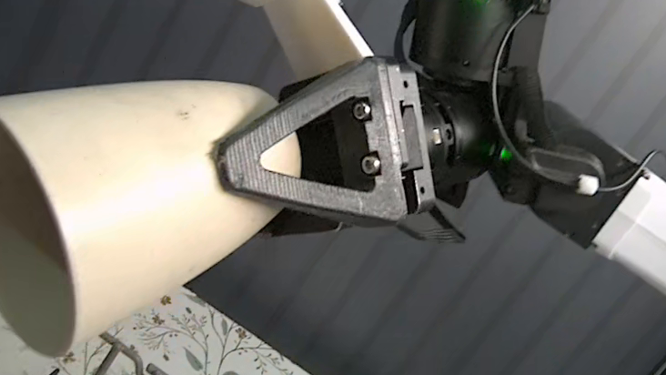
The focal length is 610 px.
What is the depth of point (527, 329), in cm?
77.6
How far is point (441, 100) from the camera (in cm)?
33.7
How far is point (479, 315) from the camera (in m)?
0.77
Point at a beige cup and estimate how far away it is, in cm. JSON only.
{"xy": [95, 207], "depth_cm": 18.0}
